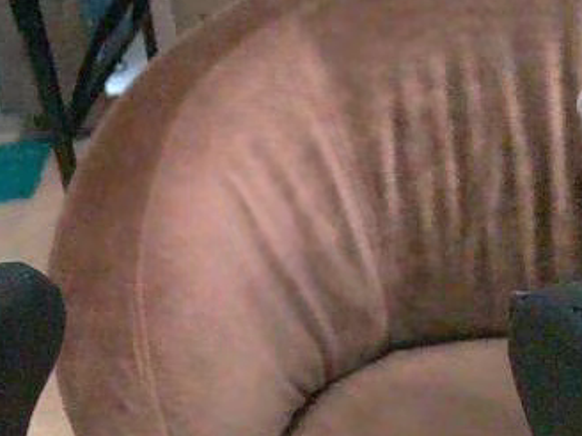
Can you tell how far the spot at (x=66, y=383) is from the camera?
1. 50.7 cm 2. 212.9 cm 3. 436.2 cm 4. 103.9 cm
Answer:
1. 50.7 cm
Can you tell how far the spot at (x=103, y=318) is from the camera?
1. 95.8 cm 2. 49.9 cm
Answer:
2. 49.9 cm
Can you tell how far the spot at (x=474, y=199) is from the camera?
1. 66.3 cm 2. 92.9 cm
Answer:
1. 66.3 cm
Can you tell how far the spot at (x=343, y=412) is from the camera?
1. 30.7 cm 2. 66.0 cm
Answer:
2. 66.0 cm
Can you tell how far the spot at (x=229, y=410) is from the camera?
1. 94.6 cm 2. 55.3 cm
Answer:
2. 55.3 cm
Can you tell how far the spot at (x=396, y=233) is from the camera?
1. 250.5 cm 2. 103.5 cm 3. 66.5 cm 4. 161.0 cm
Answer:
3. 66.5 cm
